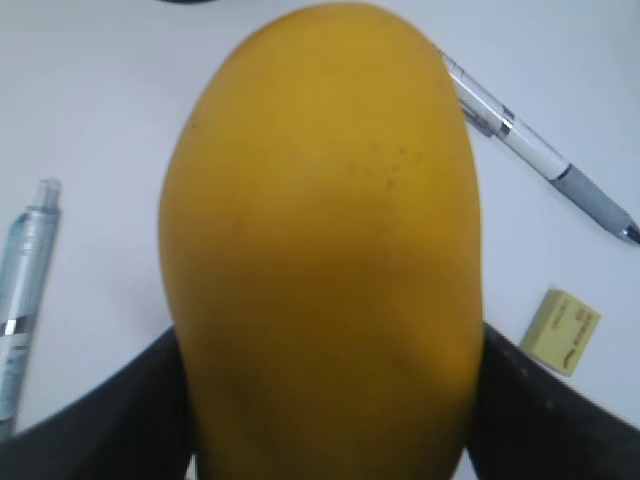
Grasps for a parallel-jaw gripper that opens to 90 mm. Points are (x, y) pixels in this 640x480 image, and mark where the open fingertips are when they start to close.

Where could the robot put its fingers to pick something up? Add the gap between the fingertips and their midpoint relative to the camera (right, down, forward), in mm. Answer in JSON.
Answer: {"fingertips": [[516, 305], [595, 354]], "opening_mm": 44, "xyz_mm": [106, 49, 223]}

